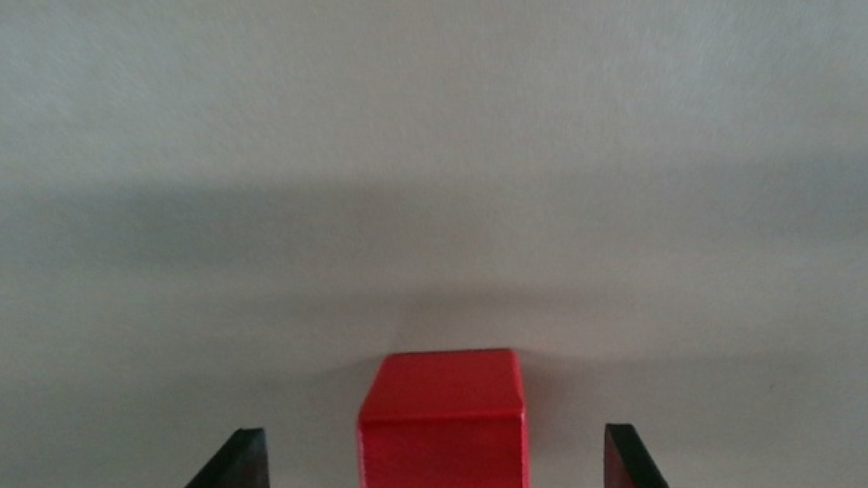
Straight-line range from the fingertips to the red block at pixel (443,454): 0.5 centimetres.
